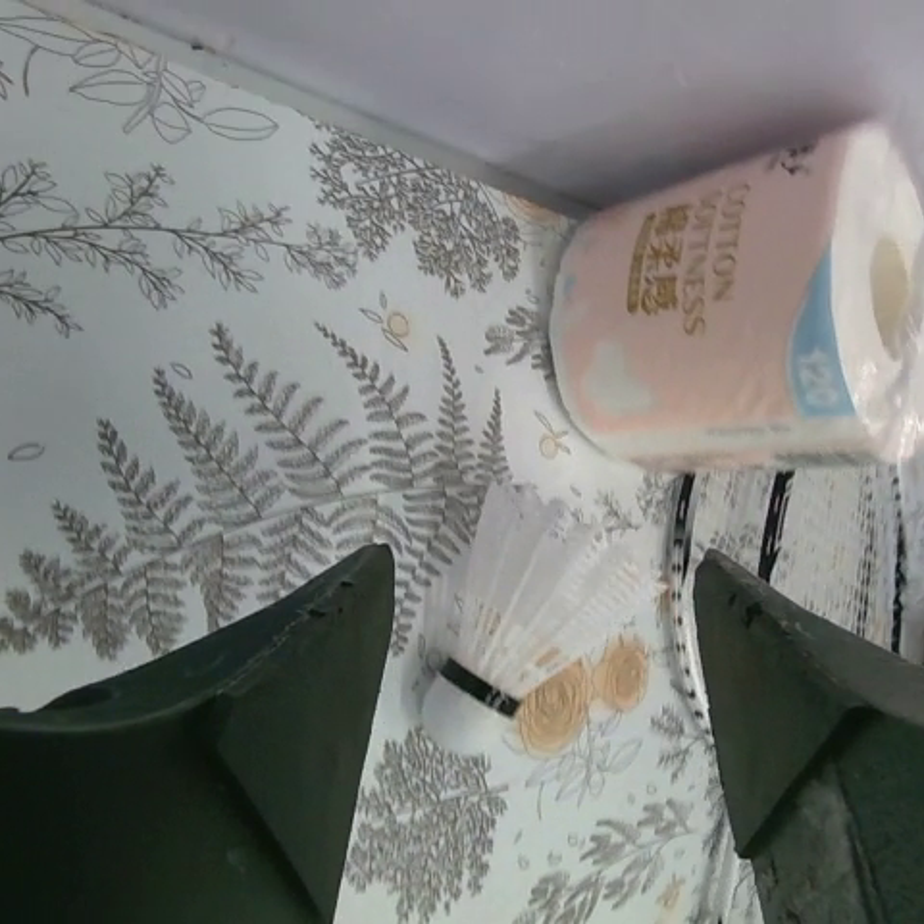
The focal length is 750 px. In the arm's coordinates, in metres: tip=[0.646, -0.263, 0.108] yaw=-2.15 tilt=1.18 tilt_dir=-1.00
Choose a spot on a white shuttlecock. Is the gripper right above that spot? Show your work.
White shuttlecock: at (543, 588)
Spot straight below the gripper: (320, 566)
Error right in the picture: about 0.089 m
Error up in the picture: about -0.006 m
Picture right, in the arm's axes = (cos(yaw), sin(yaw)) = (cos(-2.15), sin(-2.15)) = (-0.547, -0.837)
Picture up, in the arm's axes = (-sin(yaw), cos(yaw)) = (0.837, -0.547)
Move = error right * picture right + error up * picture up = 0.089 * (-0.547, -0.837) + (-0.006) * (0.837, -0.547) = (-0.054, -0.071) m
New position = tip + move = (0.646, -0.263) + (-0.054, -0.071) = (0.592, -0.334) m
Distance to move = sqrt((-0.054)^2 + (-0.071)^2) = 0.089 m
Lined up (within 0.02 m)? 0.089 >= 0.02, so no
